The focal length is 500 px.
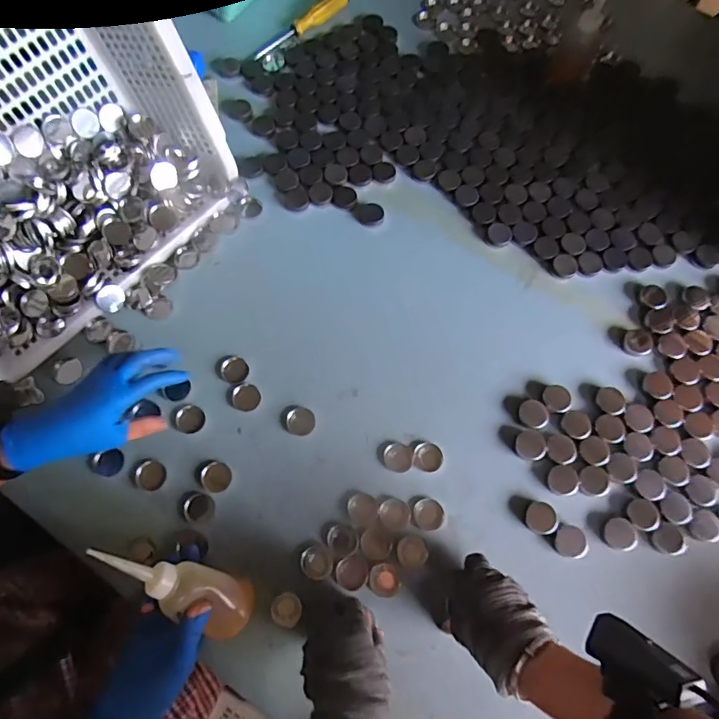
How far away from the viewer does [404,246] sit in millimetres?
676

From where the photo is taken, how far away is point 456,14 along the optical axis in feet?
2.742

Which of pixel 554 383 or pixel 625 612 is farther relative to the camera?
pixel 554 383

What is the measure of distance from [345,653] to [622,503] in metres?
0.357

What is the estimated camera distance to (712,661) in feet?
1.785

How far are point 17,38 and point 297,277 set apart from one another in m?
0.399

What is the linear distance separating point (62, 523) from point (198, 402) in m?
0.193

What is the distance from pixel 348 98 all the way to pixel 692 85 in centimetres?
76.0

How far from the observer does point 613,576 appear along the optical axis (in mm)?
558

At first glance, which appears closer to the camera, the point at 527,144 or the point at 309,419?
the point at 309,419

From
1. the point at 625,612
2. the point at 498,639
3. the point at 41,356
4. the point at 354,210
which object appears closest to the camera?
the point at 498,639

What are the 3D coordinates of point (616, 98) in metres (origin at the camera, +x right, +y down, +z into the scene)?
(0.395, -0.403, 0.776)

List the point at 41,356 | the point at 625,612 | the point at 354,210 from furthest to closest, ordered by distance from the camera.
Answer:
the point at 354,210
the point at 41,356
the point at 625,612

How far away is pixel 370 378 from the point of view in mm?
621

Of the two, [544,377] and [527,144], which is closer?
[544,377]

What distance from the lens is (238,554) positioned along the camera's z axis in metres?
0.548

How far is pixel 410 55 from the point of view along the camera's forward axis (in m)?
0.800

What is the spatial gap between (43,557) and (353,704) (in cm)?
44.1

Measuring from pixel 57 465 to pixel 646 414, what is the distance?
69.2cm

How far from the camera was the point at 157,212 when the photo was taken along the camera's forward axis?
2.135ft

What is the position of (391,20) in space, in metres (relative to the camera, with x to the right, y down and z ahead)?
(0.052, -0.563, 0.825)

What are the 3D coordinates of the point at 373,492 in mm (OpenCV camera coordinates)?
(15, 151, 573)

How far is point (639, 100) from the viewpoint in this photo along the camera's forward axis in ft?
2.508
